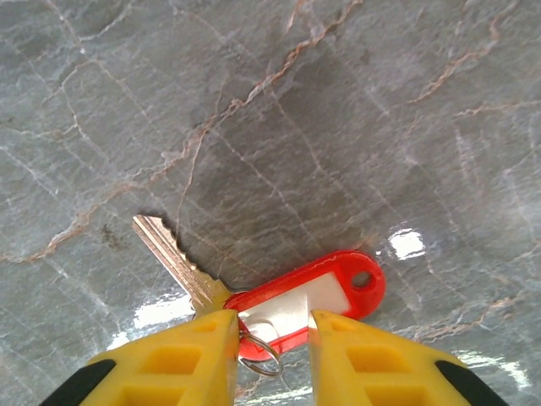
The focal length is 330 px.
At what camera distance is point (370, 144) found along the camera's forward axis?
0.081 meters

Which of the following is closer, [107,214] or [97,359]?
[97,359]

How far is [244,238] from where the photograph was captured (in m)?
0.090

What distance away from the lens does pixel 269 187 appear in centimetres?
8.5

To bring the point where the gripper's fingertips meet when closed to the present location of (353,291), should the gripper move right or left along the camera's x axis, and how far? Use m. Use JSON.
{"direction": "right", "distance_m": 0.022}

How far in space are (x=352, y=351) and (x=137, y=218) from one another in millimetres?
63

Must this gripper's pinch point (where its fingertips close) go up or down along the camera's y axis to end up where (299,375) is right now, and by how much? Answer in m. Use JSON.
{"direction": "down", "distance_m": 0.020}

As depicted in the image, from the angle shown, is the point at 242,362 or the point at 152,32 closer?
the point at 152,32

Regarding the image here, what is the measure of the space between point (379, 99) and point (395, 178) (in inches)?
0.79

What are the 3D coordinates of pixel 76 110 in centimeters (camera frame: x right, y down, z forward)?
(-4.9, -2.2, 8.1)

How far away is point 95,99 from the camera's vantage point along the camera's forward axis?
0.080 meters

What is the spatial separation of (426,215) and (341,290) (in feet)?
0.099

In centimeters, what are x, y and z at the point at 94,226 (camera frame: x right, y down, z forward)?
(-5.0, 0.7, 9.1)

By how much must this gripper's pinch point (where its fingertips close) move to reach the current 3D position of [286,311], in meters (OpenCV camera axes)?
(0.003, -0.004, 0.001)

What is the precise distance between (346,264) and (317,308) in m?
0.016

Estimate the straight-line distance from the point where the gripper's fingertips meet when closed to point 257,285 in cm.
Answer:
1.2

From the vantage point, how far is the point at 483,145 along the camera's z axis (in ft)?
0.261

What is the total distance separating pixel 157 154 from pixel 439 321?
0.092 metres

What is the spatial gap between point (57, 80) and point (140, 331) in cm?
7.4

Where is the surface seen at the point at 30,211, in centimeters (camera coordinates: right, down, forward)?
(-6.7, 0.3, 9.0)

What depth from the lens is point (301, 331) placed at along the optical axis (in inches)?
3.78

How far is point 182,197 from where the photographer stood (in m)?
0.087

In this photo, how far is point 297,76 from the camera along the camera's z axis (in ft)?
0.251

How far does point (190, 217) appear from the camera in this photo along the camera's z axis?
0.089 metres
